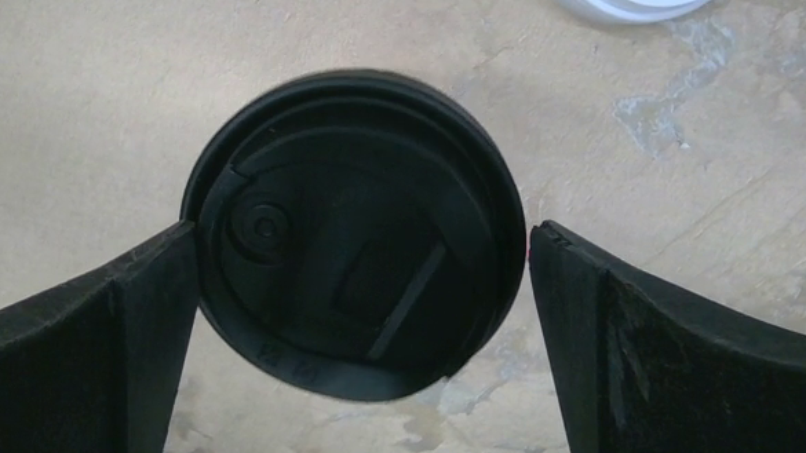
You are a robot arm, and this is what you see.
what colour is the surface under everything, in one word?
beige
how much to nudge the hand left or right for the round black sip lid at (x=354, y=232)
left 0.2cm
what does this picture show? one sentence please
a round black plastic lid sits between two dark gripper fingers, above a mottled beige surface.
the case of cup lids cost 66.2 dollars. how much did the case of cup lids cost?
the case of cup lids cost 66.2 dollars.
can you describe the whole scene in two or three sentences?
a round black lid with raised and recessed details is in the middle of the view, with a dark gripper finger on either side. behind it is a beige, stone-looking surface with some worn, greyish patches. part of a round white object peeks in at the top right edge.
